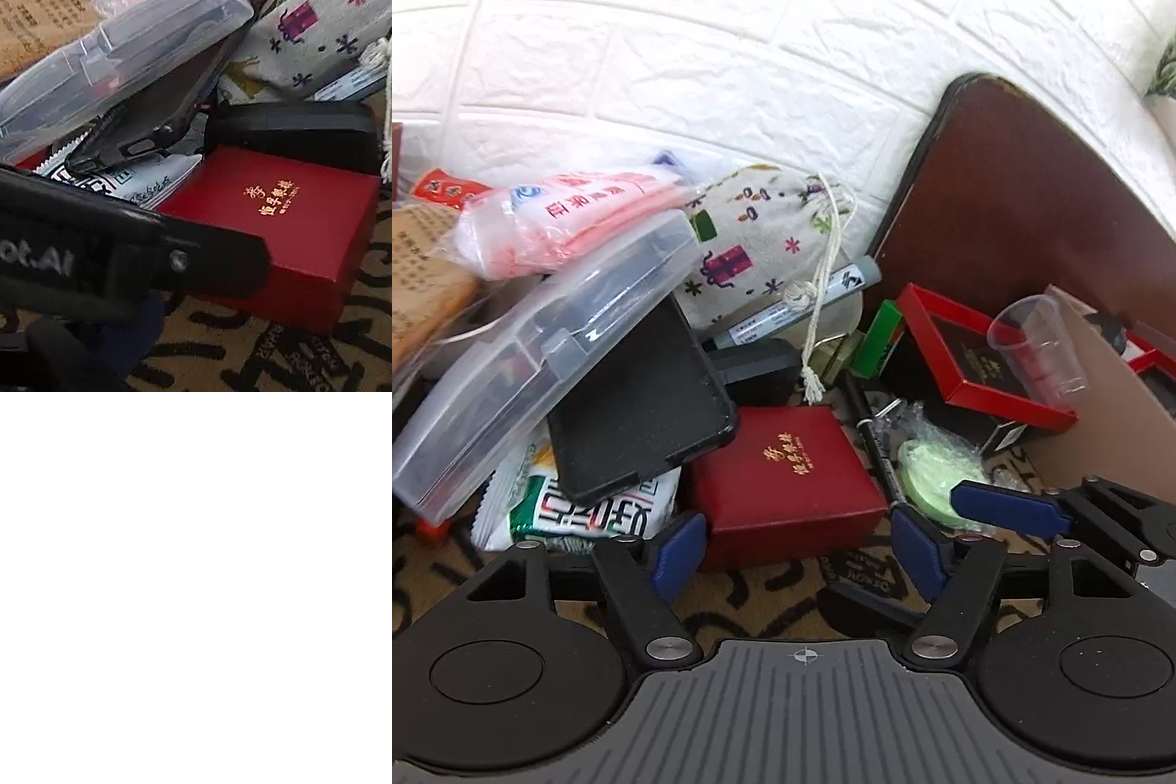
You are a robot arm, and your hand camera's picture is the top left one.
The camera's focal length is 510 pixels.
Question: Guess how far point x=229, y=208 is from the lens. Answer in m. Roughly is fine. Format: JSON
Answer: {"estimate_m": 0.21}

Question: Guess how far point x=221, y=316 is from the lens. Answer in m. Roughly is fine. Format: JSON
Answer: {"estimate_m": 0.20}

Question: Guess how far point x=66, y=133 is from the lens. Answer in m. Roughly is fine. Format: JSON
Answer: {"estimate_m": 0.26}

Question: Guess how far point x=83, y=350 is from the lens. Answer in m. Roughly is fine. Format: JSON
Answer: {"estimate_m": 0.09}

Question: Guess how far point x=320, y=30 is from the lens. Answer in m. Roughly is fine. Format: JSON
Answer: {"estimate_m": 0.24}

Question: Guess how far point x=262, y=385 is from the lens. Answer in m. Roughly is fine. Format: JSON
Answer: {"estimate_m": 0.18}

